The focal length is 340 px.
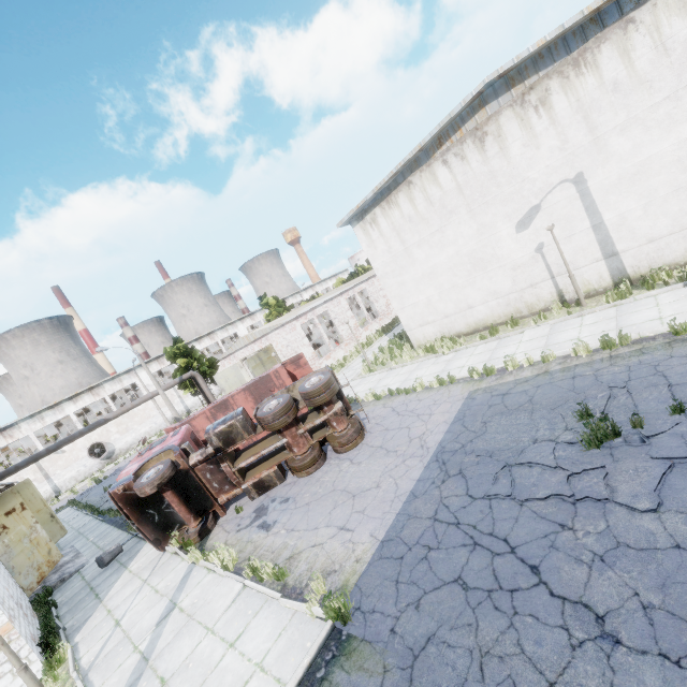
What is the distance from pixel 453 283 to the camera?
16422 millimetres

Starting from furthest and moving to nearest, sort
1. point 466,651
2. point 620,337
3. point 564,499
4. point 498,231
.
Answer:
point 498,231, point 620,337, point 564,499, point 466,651

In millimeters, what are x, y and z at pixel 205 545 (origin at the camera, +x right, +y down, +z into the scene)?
(-4304, 6314, 10719)

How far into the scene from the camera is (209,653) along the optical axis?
661cm

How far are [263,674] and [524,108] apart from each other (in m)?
17.2

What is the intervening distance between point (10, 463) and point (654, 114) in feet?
268

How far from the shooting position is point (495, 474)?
7.15m

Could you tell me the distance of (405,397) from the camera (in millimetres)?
13742

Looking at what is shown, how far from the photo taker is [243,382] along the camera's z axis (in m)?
32.4

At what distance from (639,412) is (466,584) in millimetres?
4779

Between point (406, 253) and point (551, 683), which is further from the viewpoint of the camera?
point (406, 253)

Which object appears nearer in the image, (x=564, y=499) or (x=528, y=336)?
(x=564, y=499)

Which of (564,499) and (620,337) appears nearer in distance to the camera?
(564,499)

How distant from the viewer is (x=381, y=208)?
55.5 feet

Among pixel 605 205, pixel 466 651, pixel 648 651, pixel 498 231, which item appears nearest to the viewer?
pixel 648 651

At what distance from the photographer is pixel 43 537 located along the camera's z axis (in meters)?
15.4

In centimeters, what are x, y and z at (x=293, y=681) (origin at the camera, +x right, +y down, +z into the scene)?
(-74, 502, 511)

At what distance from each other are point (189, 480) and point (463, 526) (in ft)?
29.8

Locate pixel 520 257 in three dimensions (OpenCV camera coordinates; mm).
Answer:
(7366, -3604, 14328)

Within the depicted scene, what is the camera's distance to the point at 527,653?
411cm

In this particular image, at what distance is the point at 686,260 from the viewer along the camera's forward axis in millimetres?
11531

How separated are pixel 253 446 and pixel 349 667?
26.7 ft

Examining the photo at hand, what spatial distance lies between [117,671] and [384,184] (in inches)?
713
